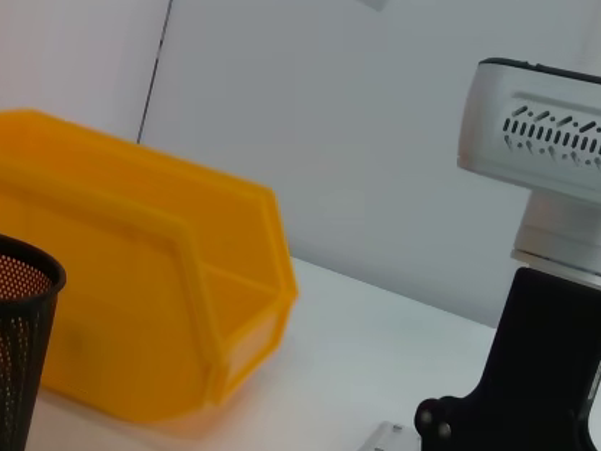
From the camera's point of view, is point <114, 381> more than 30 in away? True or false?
false

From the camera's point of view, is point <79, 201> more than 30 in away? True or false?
false

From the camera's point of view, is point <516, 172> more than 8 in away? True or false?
true

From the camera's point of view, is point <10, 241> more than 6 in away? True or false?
true

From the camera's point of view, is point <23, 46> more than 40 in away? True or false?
false

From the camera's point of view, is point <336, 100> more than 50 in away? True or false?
false

